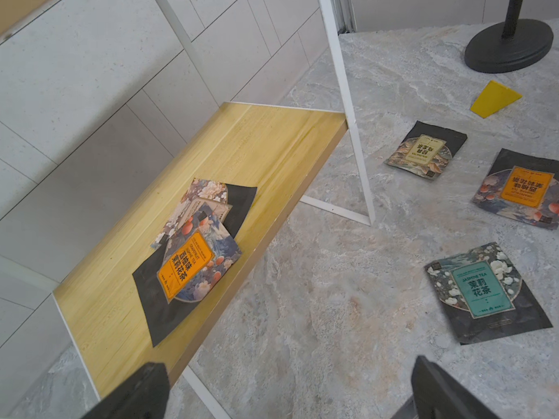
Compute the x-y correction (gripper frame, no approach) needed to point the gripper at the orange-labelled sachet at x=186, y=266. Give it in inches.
3.2 left; 1.7 down
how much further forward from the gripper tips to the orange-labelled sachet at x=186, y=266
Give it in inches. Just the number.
4.5
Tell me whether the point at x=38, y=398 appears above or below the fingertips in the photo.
below
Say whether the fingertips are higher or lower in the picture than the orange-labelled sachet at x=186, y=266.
lower
